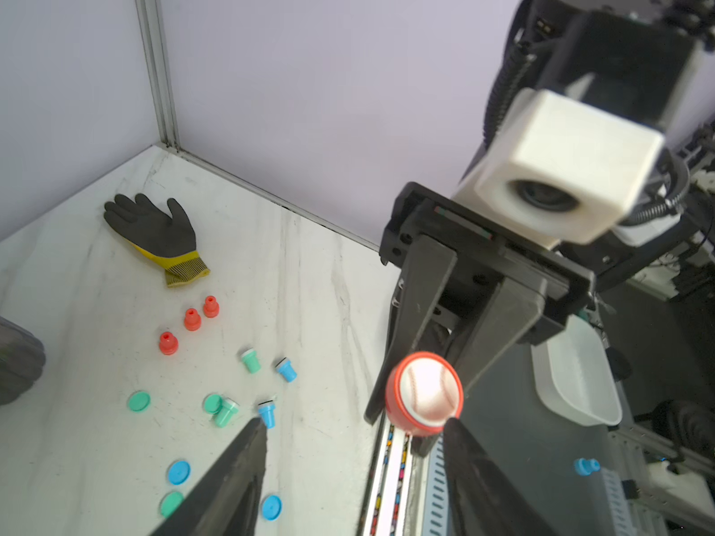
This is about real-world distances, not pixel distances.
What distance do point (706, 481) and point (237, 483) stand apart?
1.078 m

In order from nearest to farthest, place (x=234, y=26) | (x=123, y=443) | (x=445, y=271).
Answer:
(x=445, y=271)
(x=123, y=443)
(x=234, y=26)

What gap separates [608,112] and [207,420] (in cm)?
54.2

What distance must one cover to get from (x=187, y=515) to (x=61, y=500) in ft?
1.615

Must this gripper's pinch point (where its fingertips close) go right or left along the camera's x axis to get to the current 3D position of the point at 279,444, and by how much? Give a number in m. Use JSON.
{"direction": "left", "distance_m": 0.121}

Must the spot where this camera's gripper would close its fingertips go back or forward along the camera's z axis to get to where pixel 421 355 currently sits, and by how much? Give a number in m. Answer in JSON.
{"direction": "forward", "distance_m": 0.018}

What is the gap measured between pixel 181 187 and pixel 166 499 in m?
0.575

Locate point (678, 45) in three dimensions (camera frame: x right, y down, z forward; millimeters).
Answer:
(76, -50, 70)

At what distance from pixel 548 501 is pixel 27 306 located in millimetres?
924

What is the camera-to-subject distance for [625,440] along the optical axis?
0.671 meters

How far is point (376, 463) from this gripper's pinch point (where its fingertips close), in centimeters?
47.2

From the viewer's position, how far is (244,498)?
0.079 metres

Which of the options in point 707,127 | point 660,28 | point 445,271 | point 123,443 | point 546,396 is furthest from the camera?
point 546,396

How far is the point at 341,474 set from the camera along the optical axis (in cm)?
47.2

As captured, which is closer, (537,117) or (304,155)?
(537,117)

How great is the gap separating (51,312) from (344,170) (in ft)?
1.932

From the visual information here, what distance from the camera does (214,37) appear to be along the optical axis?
60.8 centimetres

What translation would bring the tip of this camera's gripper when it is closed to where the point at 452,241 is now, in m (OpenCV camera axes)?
(0.045, -0.061, 0.047)

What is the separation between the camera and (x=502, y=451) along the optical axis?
0.573m

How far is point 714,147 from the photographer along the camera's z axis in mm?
466

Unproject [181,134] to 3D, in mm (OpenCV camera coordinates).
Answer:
(-465, -331, 792)

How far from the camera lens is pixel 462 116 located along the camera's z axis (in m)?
0.576

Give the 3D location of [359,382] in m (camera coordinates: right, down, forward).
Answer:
(0.004, 0.199, 0.565)

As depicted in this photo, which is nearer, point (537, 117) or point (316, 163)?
point (537, 117)

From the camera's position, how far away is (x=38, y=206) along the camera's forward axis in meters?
0.560

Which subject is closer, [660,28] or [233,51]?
[660,28]

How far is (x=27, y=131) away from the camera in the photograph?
499 millimetres
